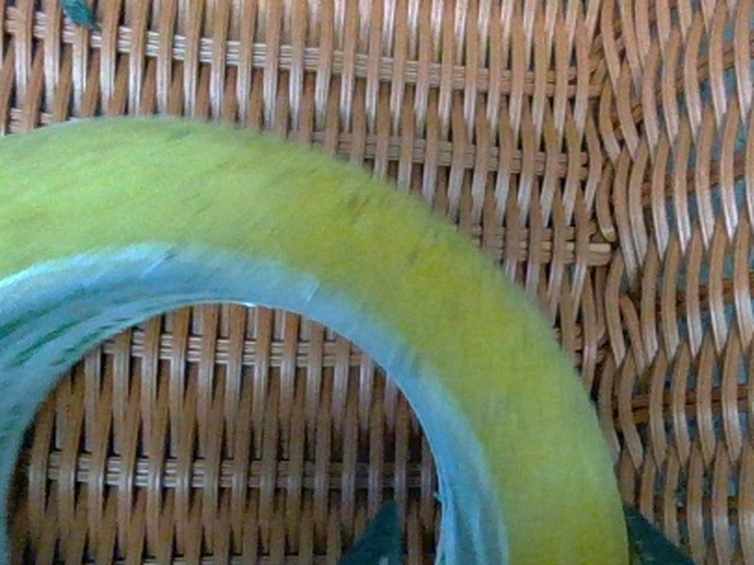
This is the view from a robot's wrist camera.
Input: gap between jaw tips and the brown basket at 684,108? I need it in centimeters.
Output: approx. 8.9 cm
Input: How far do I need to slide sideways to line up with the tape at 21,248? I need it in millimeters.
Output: left by 50 mm
